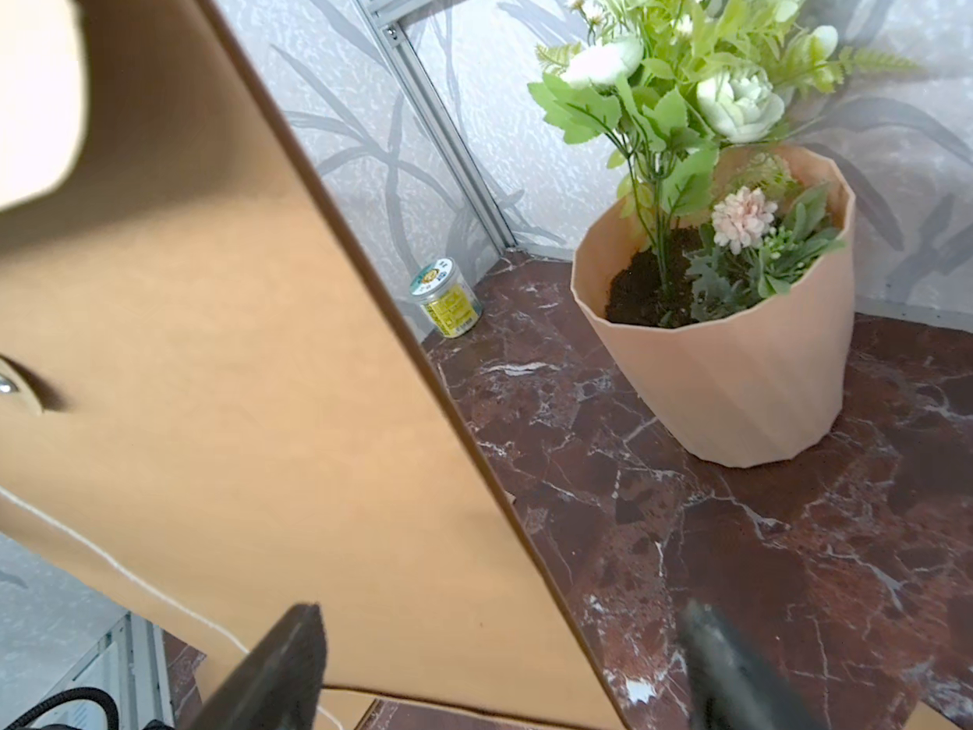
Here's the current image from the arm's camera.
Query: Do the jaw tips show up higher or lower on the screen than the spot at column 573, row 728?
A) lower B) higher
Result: B
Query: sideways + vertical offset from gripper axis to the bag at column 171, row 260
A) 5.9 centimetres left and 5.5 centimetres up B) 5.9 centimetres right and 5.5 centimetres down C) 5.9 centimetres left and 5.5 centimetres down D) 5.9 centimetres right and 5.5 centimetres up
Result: A
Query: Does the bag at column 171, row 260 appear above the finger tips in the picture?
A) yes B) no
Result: A
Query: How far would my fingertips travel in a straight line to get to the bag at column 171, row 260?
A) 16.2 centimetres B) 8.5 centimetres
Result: B
